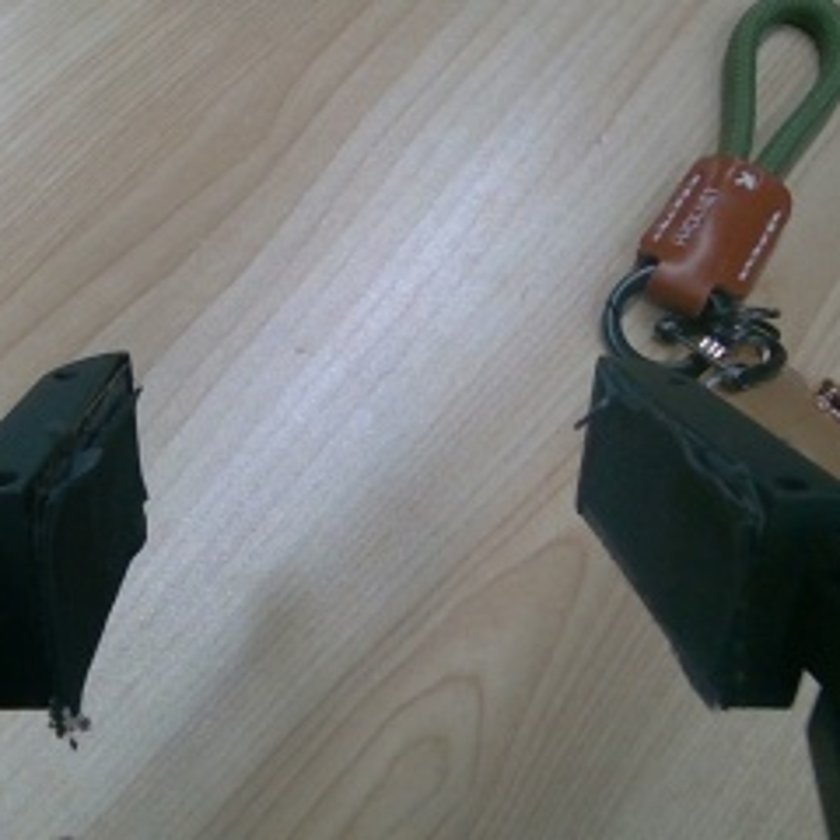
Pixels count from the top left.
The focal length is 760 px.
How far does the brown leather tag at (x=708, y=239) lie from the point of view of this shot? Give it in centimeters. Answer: around 17.3 centimeters
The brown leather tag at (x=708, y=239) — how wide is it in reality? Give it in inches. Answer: around 1.0 inches
